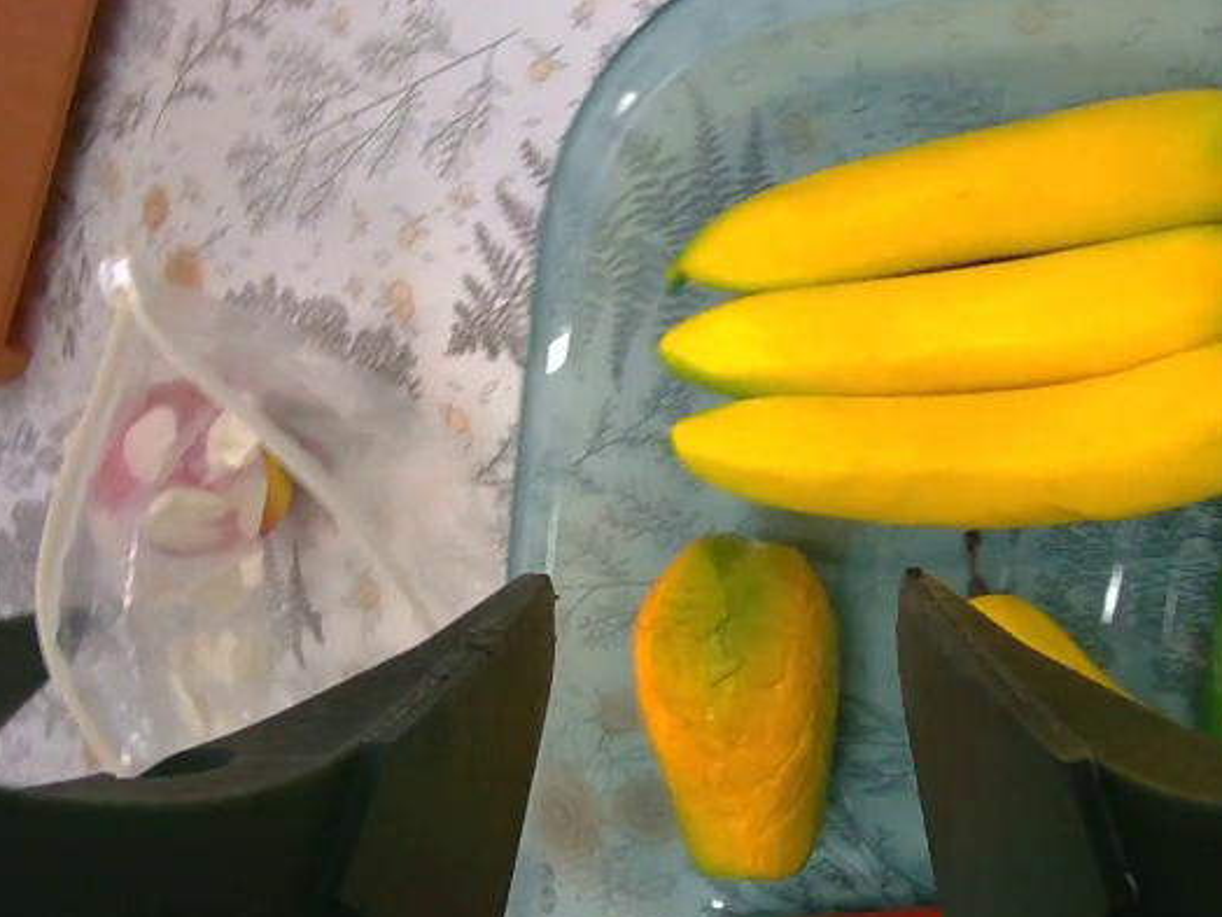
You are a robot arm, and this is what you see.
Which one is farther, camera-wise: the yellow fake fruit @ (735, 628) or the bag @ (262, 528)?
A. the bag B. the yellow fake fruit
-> A
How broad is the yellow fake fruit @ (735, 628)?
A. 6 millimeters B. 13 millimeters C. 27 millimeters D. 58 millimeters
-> D
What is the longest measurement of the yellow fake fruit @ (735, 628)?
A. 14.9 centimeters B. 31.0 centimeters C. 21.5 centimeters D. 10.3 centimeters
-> D
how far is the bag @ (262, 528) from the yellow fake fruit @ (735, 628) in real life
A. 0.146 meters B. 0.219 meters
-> B
